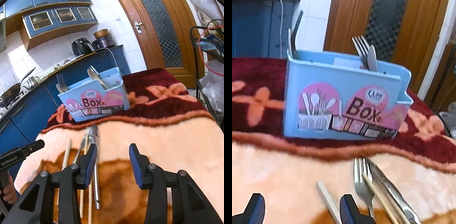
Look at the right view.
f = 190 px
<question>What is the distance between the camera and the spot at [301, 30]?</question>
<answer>I'd estimate 151.3 centimetres.</answer>
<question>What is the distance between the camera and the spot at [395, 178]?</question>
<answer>I'd estimate 23.7 centimetres.</answer>
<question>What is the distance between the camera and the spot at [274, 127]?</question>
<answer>I'd estimate 26.2 centimetres.</answer>
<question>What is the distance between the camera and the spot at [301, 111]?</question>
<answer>I'd estimate 24.0 centimetres.</answer>
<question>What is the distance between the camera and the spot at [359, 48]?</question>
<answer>I'd estimate 28.7 centimetres.</answer>
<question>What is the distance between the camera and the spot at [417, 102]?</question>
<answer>I'd estimate 49.3 centimetres.</answer>
